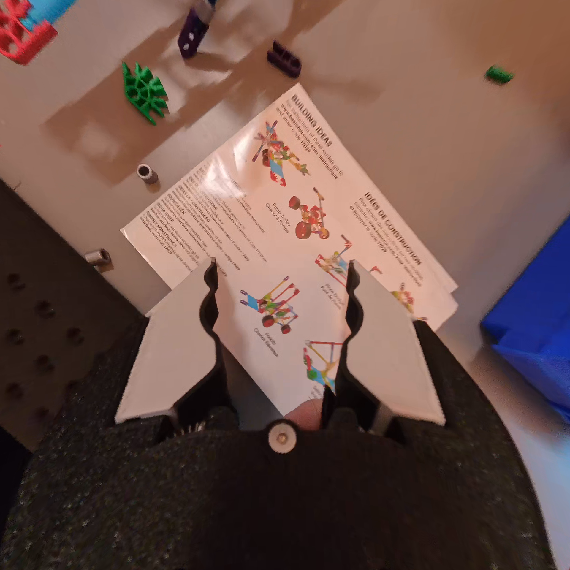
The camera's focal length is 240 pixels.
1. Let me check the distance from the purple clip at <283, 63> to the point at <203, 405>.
20.2 cm.
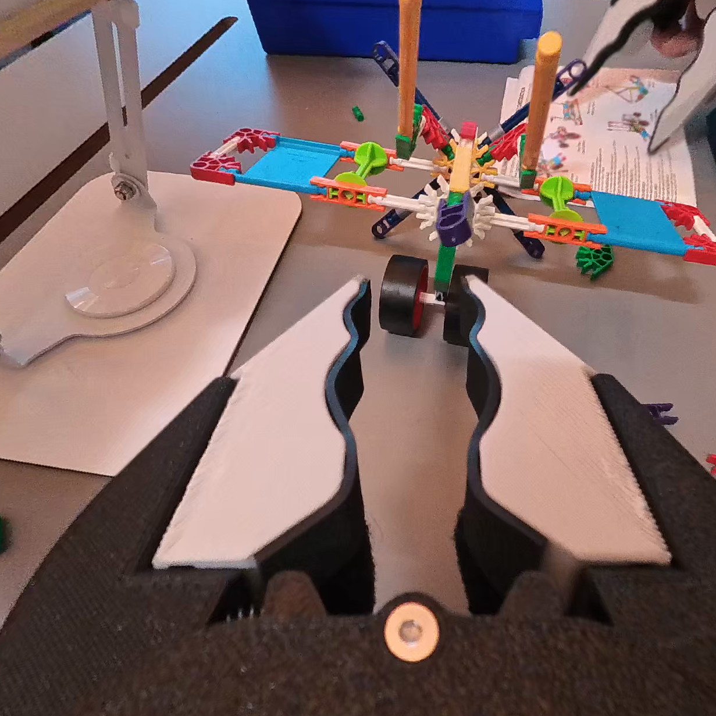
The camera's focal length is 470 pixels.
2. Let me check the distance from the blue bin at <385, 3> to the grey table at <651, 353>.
40.2 cm.
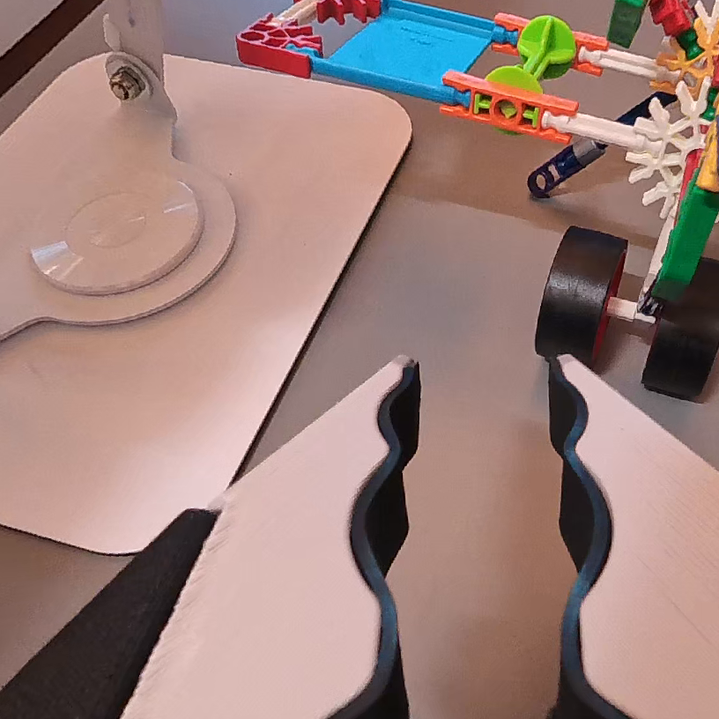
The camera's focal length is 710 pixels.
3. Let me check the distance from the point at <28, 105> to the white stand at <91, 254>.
12.1 cm.
